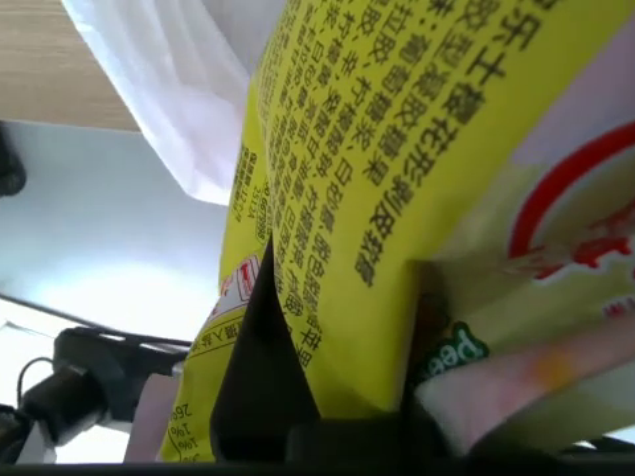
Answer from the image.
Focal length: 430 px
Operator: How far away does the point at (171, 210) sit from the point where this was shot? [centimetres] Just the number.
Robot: 160.2
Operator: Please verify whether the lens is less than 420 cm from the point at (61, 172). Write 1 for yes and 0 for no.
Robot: 1
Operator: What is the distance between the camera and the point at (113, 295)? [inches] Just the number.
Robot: 80.6
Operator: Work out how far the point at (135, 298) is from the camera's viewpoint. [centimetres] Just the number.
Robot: 199.6
